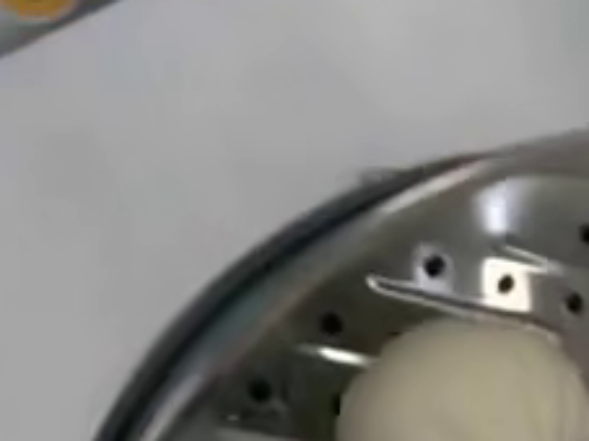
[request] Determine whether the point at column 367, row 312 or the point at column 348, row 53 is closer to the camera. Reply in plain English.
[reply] For the point at column 367, row 312 versus the point at column 348, row 53, closer to the camera is the point at column 367, row 312.
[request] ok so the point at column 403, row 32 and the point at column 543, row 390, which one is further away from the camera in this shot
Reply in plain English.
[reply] Between the point at column 543, row 390 and the point at column 403, row 32, the one that lies farther from the camera is the point at column 403, row 32.
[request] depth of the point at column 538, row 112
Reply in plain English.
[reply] The range from the camera to the point at column 538, row 112 is 42.7 cm.
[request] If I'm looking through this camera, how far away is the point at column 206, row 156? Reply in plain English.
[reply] Relative to the camera, the point at column 206, row 156 sits at a depth of 39.6 cm.
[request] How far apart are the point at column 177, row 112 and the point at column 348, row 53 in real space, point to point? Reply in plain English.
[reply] From the point at column 177, row 112 to the point at column 348, row 53 it is 8.4 cm.
